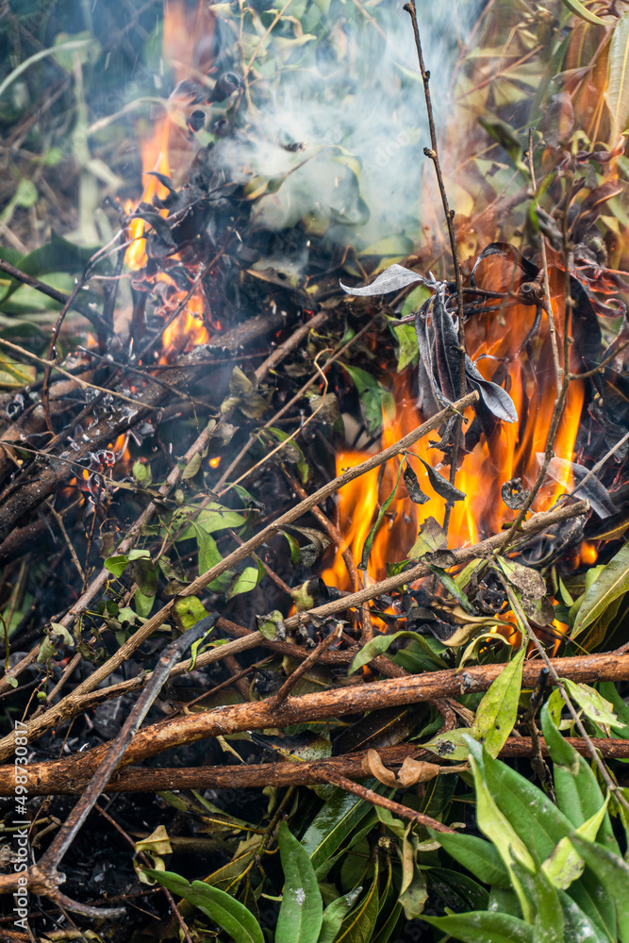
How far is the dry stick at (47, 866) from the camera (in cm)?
75.7
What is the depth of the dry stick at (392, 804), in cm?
79.9
